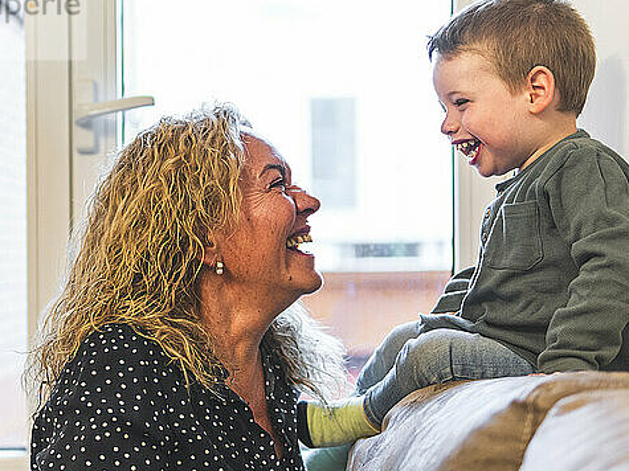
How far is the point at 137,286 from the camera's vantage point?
136 cm

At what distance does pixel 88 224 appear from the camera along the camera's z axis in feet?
4.74

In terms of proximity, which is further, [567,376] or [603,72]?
[603,72]

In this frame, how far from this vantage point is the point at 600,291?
3.95ft

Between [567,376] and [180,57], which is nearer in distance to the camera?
[567,376]

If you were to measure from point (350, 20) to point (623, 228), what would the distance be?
3.20ft

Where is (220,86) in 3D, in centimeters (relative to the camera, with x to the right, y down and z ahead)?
(-20, -32, 201)

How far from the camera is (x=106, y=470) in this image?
1127 millimetres

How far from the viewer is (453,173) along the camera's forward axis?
201 centimetres

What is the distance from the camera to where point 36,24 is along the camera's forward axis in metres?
1.98

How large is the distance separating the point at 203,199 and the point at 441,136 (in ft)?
2.56

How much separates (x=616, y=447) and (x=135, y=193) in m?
0.89

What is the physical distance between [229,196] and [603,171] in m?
0.54

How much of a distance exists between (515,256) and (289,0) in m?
0.92

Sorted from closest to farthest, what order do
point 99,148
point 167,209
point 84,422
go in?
1. point 84,422
2. point 167,209
3. point 99,148

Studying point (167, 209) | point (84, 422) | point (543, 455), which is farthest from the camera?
point (167, 209)

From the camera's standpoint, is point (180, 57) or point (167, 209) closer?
point (167, 209)

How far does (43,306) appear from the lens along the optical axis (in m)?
1.99

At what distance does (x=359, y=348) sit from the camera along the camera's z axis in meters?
2.02

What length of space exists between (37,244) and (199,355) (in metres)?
0.79

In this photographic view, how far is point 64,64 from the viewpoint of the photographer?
6.48 feet

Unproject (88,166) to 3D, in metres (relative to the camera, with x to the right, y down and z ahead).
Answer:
(-0.49, -0.15, 1.97)

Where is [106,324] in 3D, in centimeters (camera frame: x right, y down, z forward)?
(-29, 12, 128)
